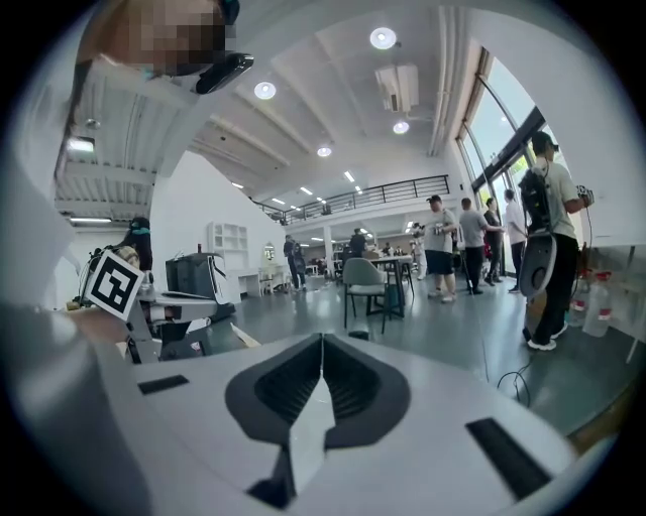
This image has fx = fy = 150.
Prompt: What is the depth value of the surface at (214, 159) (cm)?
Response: The distance from the camera to the surface at (214, 159) is 543.1 cm.

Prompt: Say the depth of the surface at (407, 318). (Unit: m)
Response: From the lens, the surface at (407, 318) is about 1.666 m away.

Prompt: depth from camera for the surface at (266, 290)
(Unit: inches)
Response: The surface at (266, 290) appears at a camera distance of 156.8 in.

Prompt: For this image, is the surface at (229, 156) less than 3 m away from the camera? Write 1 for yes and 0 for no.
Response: 0

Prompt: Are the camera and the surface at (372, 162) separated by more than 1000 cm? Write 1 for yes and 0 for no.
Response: 0

